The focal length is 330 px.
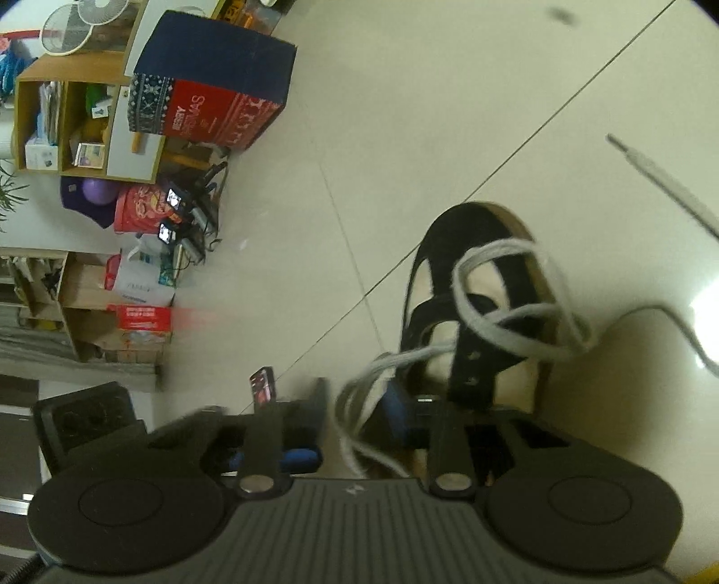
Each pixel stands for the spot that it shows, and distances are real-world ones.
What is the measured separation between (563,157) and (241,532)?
0.238 m

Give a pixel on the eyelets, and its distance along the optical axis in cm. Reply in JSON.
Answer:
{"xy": [472, 357], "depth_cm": 14.5}

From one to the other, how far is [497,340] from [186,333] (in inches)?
49.52

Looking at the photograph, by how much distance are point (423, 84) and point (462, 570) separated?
34.8 centimetres

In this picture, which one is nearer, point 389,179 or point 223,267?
point 389,179

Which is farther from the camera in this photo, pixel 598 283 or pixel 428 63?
pixel 428 63

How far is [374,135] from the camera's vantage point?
327 millimetres

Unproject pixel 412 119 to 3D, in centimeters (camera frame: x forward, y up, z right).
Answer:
(28.1, 17.6, 5.6)

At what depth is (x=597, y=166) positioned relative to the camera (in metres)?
0.151

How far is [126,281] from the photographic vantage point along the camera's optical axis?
4.733 ft

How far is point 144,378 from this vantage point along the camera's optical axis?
2.291 meters

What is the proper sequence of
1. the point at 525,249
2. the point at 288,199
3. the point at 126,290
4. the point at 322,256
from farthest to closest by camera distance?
the point at 126,290, the point at 288,199, the point at 322,256, the point at 525,249

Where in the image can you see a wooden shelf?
(81, 126)

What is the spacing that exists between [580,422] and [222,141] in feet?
2.596

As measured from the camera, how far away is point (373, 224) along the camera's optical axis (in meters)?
0.321

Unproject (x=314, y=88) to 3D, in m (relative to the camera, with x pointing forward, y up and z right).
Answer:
(0.455, 0.347, -0.063)

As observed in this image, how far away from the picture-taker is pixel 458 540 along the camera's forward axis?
0.133 feet

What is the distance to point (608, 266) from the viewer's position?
149 millimetres

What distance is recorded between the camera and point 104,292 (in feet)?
5.077
